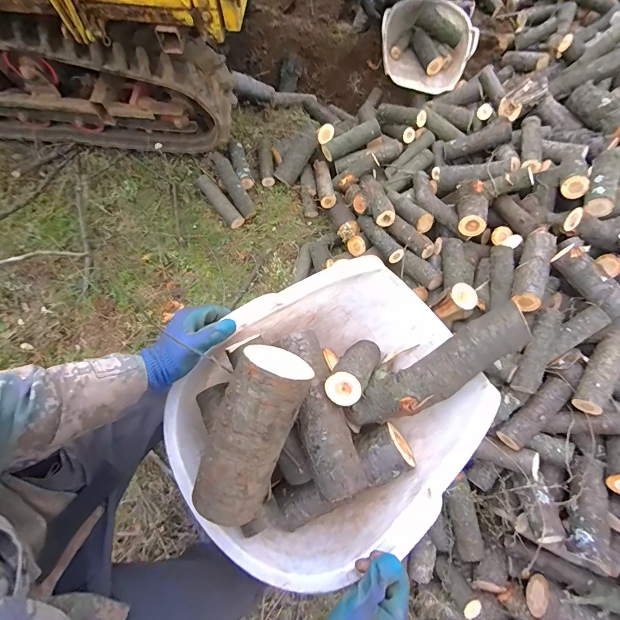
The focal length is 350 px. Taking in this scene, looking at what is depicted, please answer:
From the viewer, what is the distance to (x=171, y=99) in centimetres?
130.4

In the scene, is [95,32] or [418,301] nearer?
[418,301]

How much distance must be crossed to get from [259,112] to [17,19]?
2.906ft

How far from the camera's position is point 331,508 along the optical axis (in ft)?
1.752

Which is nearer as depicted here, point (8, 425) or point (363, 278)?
point (8, 425)

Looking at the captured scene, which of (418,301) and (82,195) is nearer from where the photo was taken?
(418,301)

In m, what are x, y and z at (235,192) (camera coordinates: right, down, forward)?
(-0.301, -0.472, 1.410)

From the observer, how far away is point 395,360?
562mm

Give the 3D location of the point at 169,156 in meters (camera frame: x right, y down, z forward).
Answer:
(-0.565, -0.617, 1.417)

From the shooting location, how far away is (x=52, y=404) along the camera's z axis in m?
0.390

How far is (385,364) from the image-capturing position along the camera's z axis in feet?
1.812

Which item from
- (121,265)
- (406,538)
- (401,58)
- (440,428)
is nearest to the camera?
(406,538)

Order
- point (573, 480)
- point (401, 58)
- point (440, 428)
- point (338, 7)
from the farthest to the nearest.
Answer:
point (338, 7) → point (401, 58) → point (573, 480) → point (440, 428)

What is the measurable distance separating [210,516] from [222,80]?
1.354 meters

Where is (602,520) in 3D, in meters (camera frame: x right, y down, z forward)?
(0.686, 0.493, 0.823)

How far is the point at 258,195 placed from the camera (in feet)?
4.837

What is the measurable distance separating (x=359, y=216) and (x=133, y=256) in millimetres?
855

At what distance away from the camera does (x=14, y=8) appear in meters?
0.900

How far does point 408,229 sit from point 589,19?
174.6 cm

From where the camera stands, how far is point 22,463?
38.6cm

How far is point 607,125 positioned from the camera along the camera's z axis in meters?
1.238

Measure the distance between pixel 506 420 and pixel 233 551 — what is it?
2.588ft

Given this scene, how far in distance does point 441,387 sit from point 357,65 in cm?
180.2
